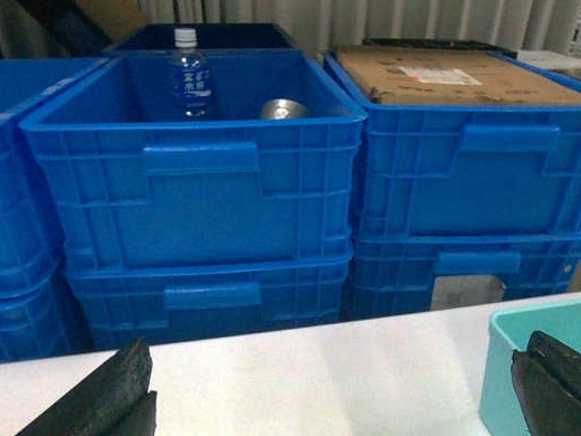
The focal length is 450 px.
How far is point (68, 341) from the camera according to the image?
0.508 meters

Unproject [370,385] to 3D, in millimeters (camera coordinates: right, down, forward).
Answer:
(73, 154, 406)

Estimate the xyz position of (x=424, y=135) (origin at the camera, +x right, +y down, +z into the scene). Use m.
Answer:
(0.142, -0.087, 0.483)

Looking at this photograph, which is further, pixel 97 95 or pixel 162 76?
pixel 162 76

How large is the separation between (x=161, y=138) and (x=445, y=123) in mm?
288

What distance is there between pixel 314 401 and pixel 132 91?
604 millimetres

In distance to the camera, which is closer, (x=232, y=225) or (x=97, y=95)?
(x=232, y=225)

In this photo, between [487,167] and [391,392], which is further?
[487,167]

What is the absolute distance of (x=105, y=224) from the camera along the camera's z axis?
45.3cm

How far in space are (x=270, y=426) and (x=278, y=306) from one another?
0.166m

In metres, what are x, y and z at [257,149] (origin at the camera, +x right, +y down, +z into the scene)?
(-0.030, -0.062, 0.417)

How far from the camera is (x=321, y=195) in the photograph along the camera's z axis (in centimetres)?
46.1

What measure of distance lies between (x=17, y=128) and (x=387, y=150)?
0.359 metres

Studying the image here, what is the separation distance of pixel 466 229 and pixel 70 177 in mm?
438

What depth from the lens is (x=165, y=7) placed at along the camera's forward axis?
5.621 ft

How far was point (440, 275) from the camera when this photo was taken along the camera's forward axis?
568mm

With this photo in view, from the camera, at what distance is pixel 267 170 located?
441 mm

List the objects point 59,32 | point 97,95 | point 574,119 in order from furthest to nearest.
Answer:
point 59,32, point 97,95, point 574,119

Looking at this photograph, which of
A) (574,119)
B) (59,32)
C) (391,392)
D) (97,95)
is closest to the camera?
(391,392)

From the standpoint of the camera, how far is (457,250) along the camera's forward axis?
1.803 ft

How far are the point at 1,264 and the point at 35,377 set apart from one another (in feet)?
0.360

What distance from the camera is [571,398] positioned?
7.9 cm

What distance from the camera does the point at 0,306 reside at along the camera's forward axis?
425 millimetres
